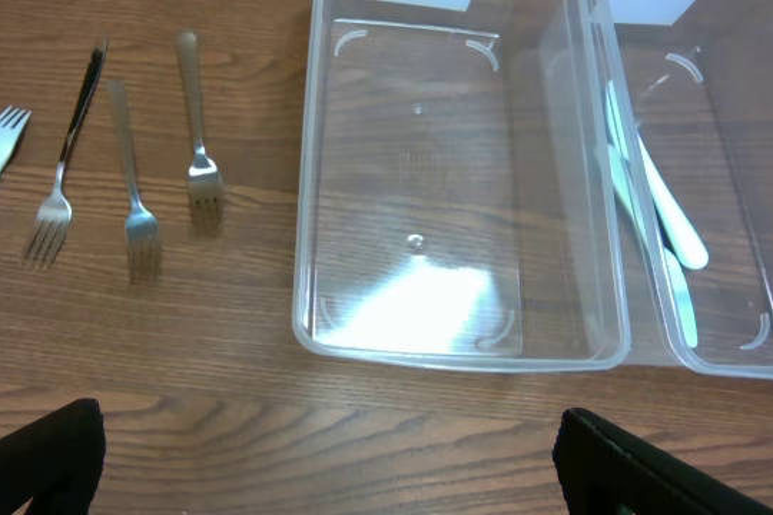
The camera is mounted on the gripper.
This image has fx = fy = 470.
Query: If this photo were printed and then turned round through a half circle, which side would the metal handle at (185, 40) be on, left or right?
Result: right
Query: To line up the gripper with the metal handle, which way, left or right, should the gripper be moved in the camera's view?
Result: left
